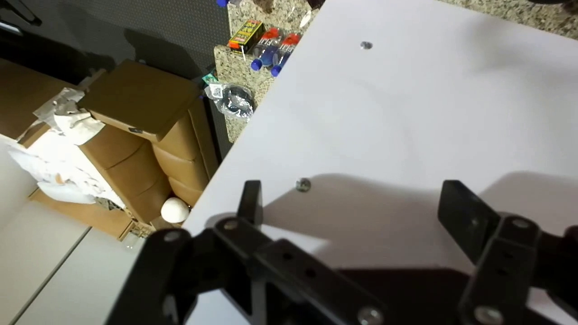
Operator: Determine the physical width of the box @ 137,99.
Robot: 74.0 centimeters
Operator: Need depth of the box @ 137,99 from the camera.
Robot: 247.0 centimeters
